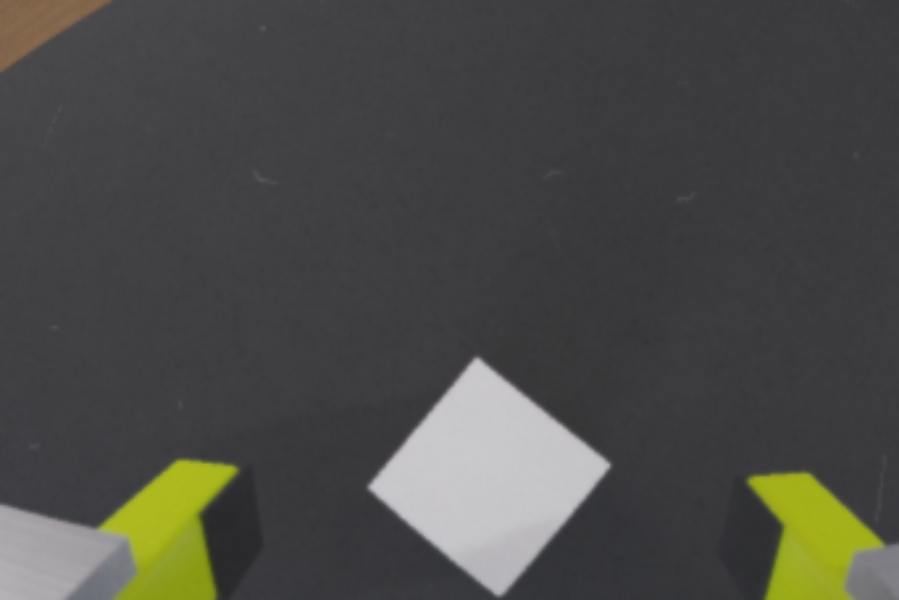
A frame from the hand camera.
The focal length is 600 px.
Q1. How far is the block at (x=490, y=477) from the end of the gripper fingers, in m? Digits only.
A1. 0.014

